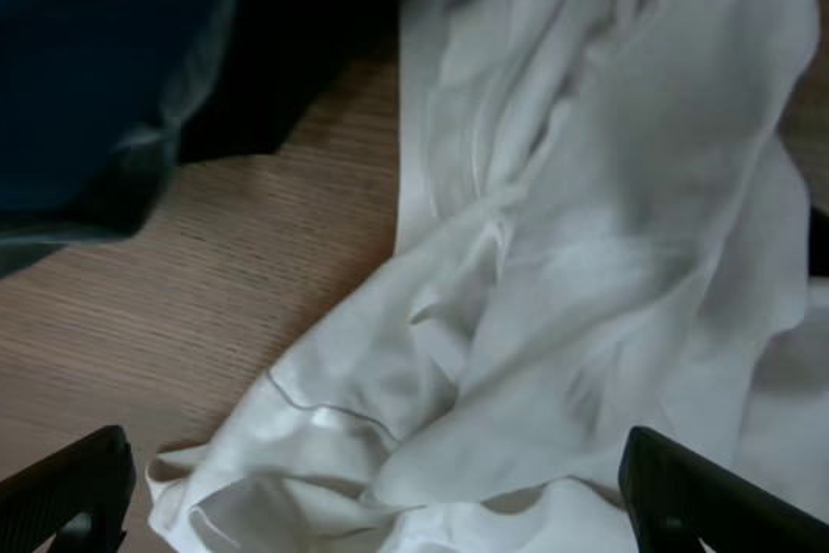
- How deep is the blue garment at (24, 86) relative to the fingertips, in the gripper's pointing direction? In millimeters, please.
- 6 millimeters
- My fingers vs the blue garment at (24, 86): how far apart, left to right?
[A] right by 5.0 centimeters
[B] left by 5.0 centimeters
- B
